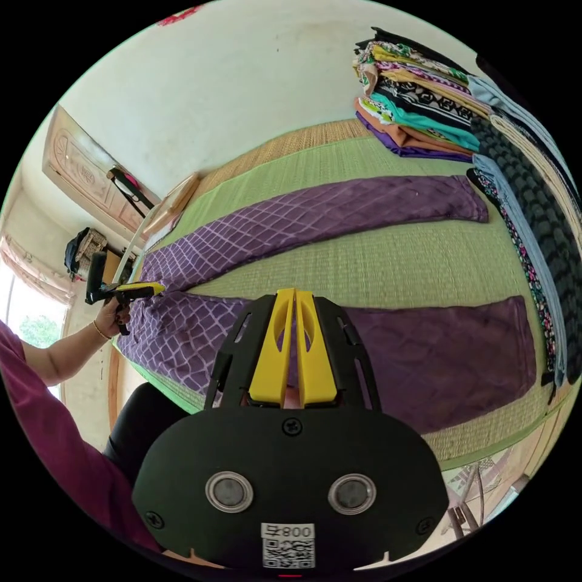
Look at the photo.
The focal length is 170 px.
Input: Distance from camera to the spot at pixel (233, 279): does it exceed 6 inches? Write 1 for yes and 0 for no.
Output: 1
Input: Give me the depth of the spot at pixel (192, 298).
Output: 34 centimeters
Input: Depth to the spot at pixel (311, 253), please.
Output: 27 centimeters
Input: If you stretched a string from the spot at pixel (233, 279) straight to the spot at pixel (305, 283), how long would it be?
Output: 14 centimeters
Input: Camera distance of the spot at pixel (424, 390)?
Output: 14 centimeters
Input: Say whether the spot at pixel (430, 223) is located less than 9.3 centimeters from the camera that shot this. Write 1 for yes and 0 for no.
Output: 0
